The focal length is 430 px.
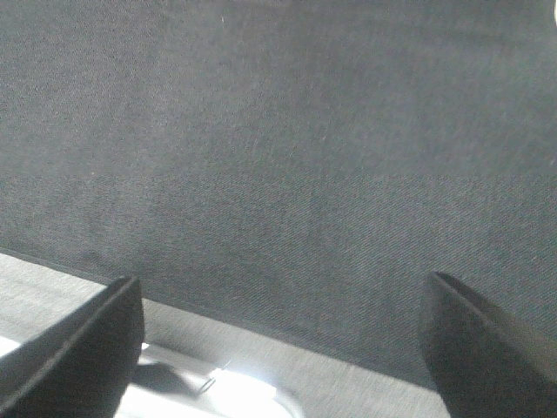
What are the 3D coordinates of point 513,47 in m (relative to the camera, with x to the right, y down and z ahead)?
(0.194, -0.121, 0.362)

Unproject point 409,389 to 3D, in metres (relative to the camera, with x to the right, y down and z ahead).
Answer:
(0.088, 0.132, 0.297)

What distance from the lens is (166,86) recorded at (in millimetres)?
400

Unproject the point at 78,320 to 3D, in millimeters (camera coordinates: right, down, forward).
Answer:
(-42, 26, 92)

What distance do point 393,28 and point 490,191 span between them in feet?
0.532

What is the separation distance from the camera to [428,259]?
32.8 centimetres

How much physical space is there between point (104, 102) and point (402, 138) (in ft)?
0.884

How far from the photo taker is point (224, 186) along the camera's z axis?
0.366 m

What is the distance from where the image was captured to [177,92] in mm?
397

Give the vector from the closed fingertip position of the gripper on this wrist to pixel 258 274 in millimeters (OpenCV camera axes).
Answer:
(-16, 32, 222)

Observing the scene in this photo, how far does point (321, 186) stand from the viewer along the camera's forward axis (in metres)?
0.354

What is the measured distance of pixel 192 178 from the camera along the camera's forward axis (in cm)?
37.2

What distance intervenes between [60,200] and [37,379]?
0.347 metres

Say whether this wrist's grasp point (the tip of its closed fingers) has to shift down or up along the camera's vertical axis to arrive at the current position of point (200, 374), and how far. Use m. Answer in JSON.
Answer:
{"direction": "down", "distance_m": 0.092}

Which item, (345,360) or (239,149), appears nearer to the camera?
(345,360)

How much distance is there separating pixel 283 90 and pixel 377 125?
0.287 ft

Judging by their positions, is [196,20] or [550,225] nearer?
[550,225]

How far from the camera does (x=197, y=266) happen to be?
350 millimetres

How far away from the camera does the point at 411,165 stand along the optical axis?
0.349m

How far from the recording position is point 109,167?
38.6 centimetres

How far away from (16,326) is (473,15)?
1.472 feet

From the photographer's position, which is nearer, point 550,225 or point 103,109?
point 550,225

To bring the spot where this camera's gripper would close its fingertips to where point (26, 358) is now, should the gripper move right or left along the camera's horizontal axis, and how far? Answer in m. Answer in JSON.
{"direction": "left", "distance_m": 0.045}

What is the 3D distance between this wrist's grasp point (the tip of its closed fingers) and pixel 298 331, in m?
0.217

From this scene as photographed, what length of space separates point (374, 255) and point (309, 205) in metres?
0.064
